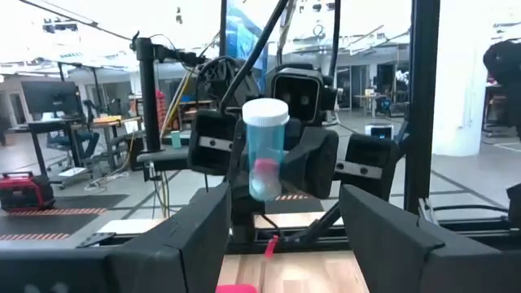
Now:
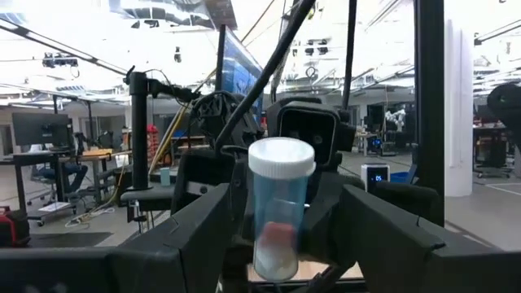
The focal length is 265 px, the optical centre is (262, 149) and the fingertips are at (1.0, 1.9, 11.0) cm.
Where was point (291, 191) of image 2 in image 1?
[274, 136]
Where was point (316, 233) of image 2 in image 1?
[293, 168]
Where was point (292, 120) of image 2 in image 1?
[284, 85]
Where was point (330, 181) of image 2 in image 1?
[311, 133]
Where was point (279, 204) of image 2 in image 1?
[265, 146]
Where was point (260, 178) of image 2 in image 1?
[251, 127]
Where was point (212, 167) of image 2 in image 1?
[219, 125]
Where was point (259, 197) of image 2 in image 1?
[250, 141]
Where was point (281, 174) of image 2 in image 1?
[264, 123]
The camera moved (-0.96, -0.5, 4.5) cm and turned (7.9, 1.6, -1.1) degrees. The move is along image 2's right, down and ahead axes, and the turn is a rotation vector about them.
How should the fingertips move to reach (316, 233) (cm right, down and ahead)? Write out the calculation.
In image 1: (293, 168)
Lens distortion: small
Corrected for the turn = (293, 168) rotated by (-7.9, -1.6, 1.1) degrees = (285, 206)
Shift in x = 285 - 316 = -31 px
Pixels from centre = 285 - 262 = 23 px
Depth = (focal length · move right - pixels from centre · move ahead) / shift = (265 · (-0.96) - 23 · 4.5) / (-31) = (-254.4 - 103.5) / (-31) = -357.9 / (-31) = 11.5 cm
Right of the camera = (x - centre x) · depth / focal length = (316 - 262) · 11.5 / 265 = 2.3 cm
Down from the camera = (y - centre y) · depth / focal length = (233 - 149) · 11.5 / 265 = 3.6 cm
From the fingertips = (right, down, depth) - fingertips = (2.3, 3.6, 11.5) - (1.0, 1.9, 11.0) = (1.3, 1.7, 0.5) cm
Is that point where the fingertips would close? no
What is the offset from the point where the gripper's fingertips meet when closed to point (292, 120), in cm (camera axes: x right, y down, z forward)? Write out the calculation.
In image 1: (284, 85)
Lens distortion: small
Corrected for the turn = (284, 85) rotated by (-7.9, -1.6, 1.1) degrees = (277, 123)
Shift in x = 277 - 292 = -15 px
Pixels from centre = 277 - 262 = 15 px
Depth = (focal length · move right - pixels from centre · move ahead) / shift = (265 · (-0.96) - 15 · 4.5) / (-15) = (-254.4 - 67.5) / (-15) = -321.9 / (-15) = 21.5 cm
Right of the camera = (x - centre x) · depth / focal length = (292 - 262) · 21.5 / 265 = 2.4 cm
Down from the camera = (y - centre y) · depth / focal length = (120 - 149) · 21.5 / 265 = -2.4 cm
From the fingertips = (right, down, depth) - fingertips = (2.4, -2.4, 21.5) - (1.0, 1.9, 11.0) = (1.4, -4.3, 10.5) cm
Is that point where the fingertips would close? no
